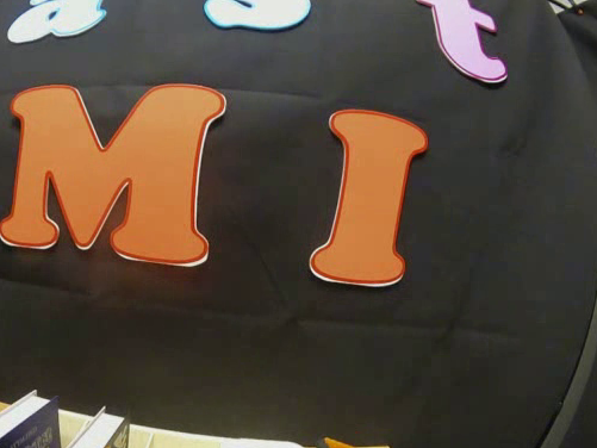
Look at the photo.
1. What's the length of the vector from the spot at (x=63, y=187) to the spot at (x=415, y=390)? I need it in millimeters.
701 mm
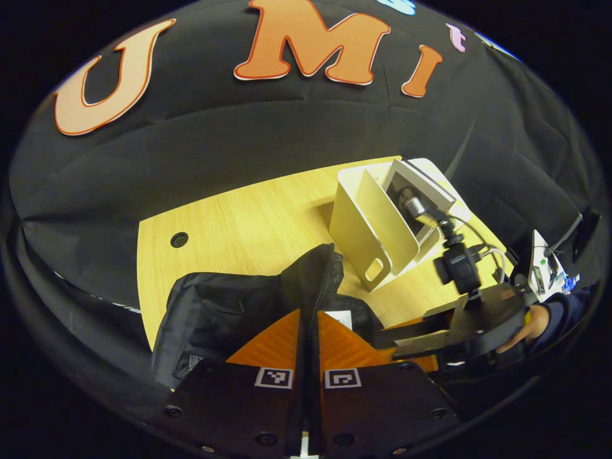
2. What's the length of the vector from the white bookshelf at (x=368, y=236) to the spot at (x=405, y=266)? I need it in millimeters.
138 mm
